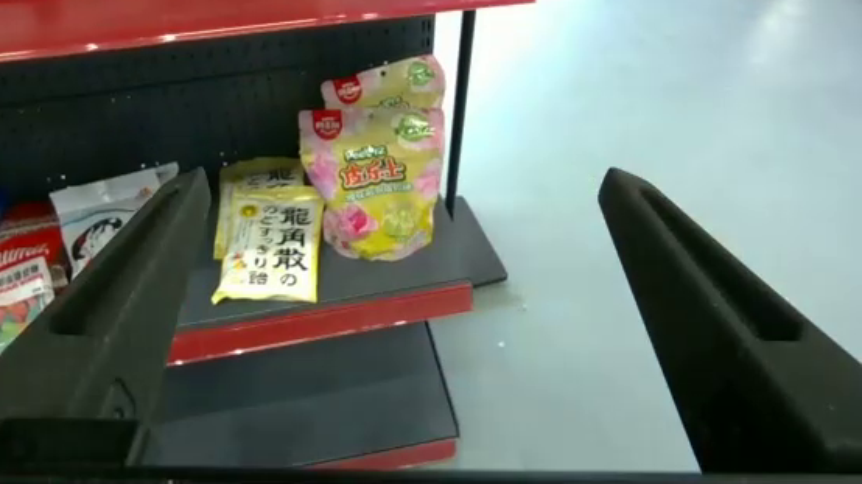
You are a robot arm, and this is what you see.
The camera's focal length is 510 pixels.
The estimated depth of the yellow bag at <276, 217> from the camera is 28.3 inches.
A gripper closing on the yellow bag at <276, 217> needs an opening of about 4.7 inches.
